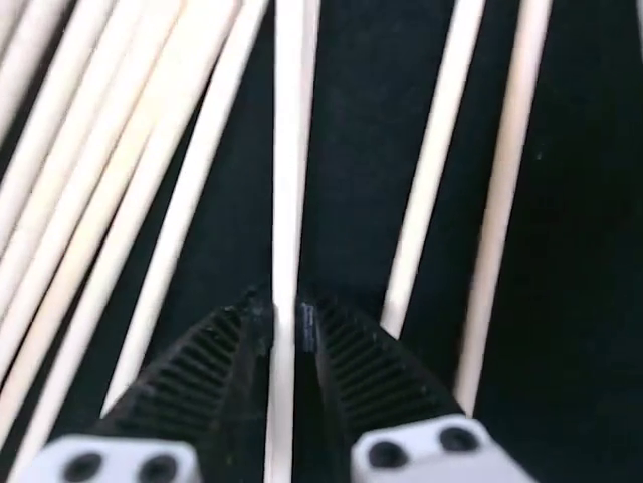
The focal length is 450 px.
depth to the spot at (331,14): 10.9 centimetres
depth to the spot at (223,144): 11.9 centimetres
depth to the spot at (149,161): 11.7 centimetres
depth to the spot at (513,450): 15.0 centimetres
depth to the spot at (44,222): 12.1 centimetres
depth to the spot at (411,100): 11.6 centimetres
